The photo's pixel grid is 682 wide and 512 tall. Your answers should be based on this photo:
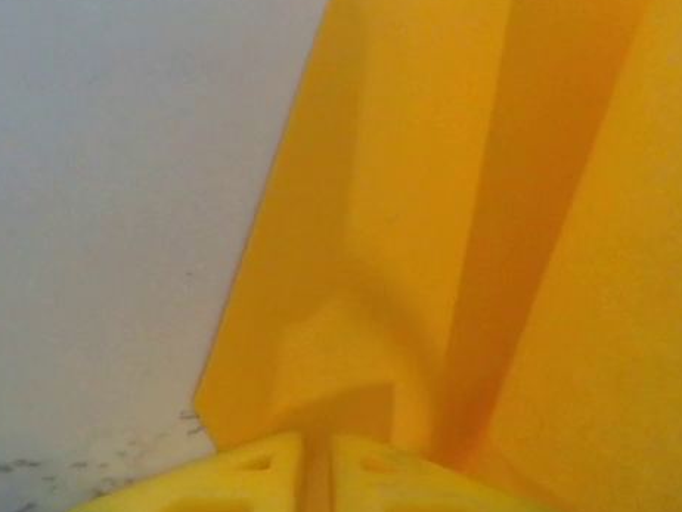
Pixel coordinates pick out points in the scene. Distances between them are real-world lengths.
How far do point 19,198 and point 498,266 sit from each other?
8.2cm

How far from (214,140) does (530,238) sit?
71 mm

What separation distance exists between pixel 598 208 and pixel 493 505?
4.4 centimetres

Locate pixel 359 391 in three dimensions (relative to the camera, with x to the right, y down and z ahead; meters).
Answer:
(0.003, 0.022, 0.094)

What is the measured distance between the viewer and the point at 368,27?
7.2cm

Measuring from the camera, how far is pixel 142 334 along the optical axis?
63mm

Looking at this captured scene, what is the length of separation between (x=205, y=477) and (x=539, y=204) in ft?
0.252

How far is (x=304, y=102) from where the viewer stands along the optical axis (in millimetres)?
69

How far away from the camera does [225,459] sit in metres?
0.077

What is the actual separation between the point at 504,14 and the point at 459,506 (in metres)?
0.069

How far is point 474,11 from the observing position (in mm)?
83

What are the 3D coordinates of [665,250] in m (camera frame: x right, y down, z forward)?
(0.039, -0.001, 0.072)

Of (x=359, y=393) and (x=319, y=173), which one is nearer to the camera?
(x=319, y=173)

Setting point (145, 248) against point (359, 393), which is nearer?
point (145, 248)

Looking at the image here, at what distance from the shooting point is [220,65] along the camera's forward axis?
0.196 ft

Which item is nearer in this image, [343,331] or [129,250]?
[129,250]

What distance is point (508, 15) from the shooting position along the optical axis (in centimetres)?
8.9

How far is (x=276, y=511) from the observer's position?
6.5 centimetres

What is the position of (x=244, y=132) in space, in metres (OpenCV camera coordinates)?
(-0.011, -0.014, 0.064)

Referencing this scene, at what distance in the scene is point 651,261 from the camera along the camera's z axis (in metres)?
0.074
